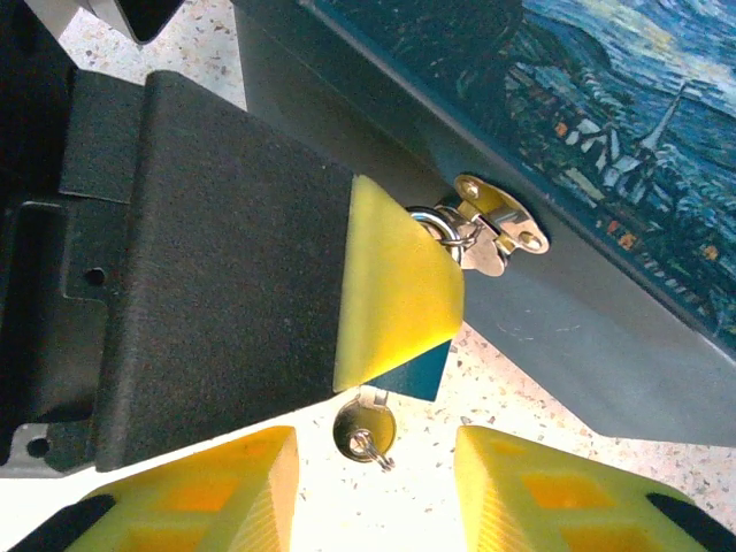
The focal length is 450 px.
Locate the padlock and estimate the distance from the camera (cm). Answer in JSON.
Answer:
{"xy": [416, 373], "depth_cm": 9.6}

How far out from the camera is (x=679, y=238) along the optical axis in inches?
3.36

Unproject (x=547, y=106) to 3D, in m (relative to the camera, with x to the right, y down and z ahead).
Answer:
(0.035, -0.034, 0.088)

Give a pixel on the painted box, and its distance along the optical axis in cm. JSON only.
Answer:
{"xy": [552, 299], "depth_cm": 11.2}

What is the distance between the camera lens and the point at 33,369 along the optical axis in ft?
0.225

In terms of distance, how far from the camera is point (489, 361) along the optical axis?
0.563 ft

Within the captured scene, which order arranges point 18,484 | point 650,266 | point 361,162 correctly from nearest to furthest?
point 650,266, point 361,162, point 18,484

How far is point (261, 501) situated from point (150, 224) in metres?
0.044

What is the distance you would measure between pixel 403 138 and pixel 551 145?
0.106 ft

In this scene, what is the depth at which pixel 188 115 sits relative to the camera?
0.066 m

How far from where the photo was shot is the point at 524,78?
0.089 metres

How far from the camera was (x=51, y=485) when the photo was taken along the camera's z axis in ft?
0.517

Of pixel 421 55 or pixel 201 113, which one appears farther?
pixel 421 55

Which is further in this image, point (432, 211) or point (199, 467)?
point (432, 211)

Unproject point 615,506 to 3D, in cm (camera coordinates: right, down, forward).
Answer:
(3.4, 3.1, 6.1)

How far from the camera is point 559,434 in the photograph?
6.67 inches

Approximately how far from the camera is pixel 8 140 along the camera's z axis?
0.062 meters

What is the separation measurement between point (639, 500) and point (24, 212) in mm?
97

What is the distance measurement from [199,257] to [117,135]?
24mm
